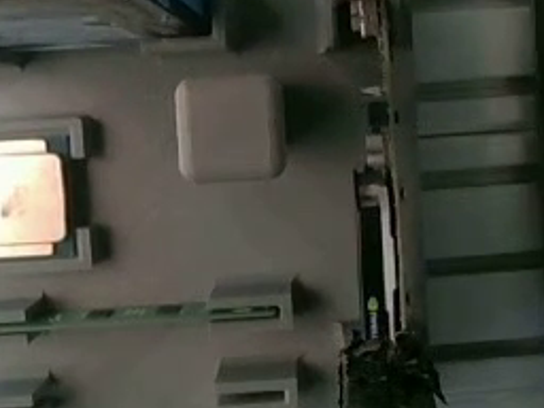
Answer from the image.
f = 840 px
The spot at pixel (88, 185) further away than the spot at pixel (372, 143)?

yes

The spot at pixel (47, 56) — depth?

The spot at pixel (47, 56) sits about 369 millimeters away.

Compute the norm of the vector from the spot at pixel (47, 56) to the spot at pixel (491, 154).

It's about 201 millimeters.

